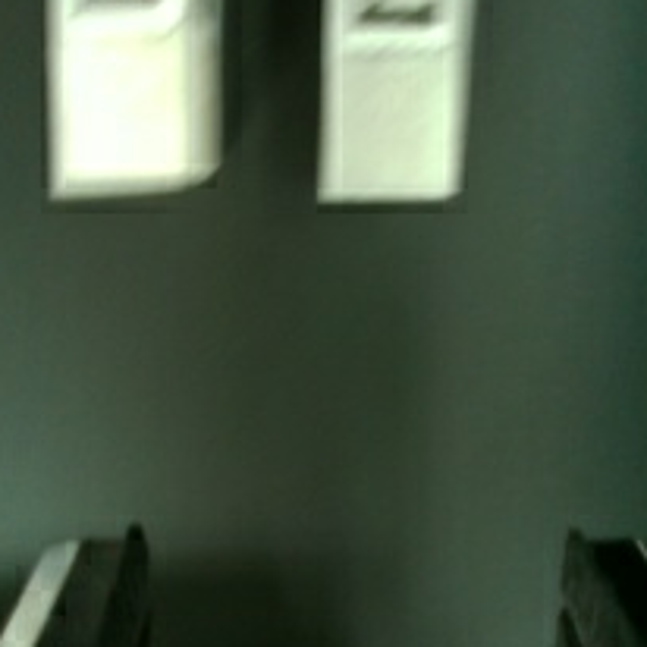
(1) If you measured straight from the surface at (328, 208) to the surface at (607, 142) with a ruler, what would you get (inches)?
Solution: Around 3.3 inches.
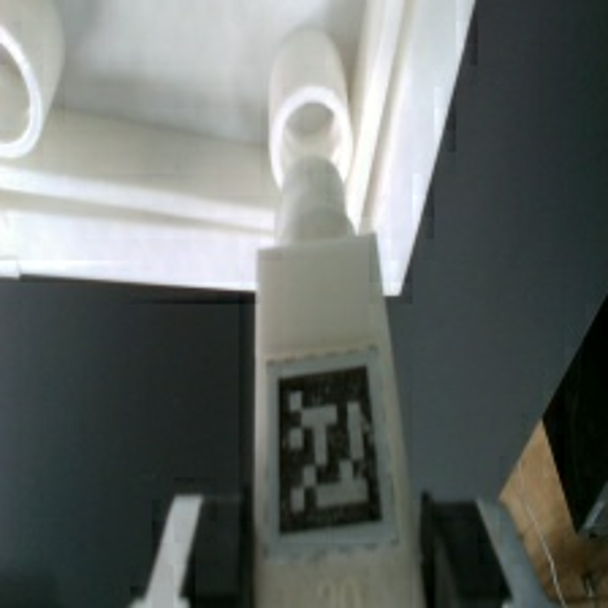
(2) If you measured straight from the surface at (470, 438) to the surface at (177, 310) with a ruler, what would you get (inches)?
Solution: Around 8.6 inches.
